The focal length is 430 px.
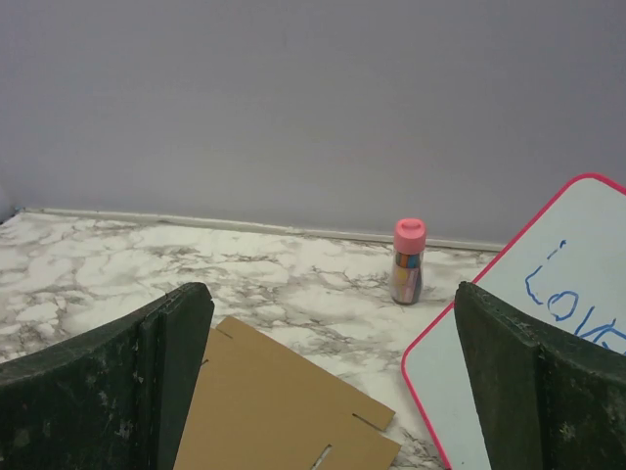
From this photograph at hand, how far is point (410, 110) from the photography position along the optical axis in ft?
2.065

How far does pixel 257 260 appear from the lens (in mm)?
723

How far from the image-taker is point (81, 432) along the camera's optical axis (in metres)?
0.081

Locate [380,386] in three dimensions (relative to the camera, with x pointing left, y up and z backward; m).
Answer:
(-0.082, -0.181, -0.501)

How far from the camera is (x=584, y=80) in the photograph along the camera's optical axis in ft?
1.788

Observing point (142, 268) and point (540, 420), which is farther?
point (142, 268)

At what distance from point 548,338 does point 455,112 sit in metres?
0.586

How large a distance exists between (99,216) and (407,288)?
63.6cm

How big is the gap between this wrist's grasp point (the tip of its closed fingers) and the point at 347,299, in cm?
48.9

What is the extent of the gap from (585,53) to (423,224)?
1.018 ft

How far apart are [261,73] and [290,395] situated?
46.4cm

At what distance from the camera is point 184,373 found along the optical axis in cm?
12.8

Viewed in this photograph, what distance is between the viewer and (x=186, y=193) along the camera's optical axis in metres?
0.829

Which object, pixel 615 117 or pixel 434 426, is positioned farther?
pixel 615 117

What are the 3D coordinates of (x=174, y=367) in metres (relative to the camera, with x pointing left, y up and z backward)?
(0.038, -0.037, -0.121)

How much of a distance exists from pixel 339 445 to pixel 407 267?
0.239 metres

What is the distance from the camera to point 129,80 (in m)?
0.719

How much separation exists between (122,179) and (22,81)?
8.81 inches

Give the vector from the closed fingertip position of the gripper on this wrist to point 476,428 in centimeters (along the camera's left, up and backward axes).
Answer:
(-14.8, -16.3, -23.7)

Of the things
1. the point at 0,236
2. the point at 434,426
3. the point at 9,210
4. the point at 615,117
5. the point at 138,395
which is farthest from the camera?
the point at 9,210

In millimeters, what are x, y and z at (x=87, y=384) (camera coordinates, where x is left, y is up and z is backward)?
(42, -28, -82)

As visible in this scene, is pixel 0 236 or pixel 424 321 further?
pixel 0 236

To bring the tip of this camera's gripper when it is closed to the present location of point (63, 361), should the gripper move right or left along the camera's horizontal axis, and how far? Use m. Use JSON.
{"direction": "left", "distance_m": 0.053}

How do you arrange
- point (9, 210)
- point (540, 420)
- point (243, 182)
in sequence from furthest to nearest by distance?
point (9, 210)
point (243, 182)
point (540, 420)

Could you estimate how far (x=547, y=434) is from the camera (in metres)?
0.077

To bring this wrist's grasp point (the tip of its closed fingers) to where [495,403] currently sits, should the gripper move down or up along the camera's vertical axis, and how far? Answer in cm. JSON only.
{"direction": "down", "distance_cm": 2.4}

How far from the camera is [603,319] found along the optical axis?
33.1 centimetres
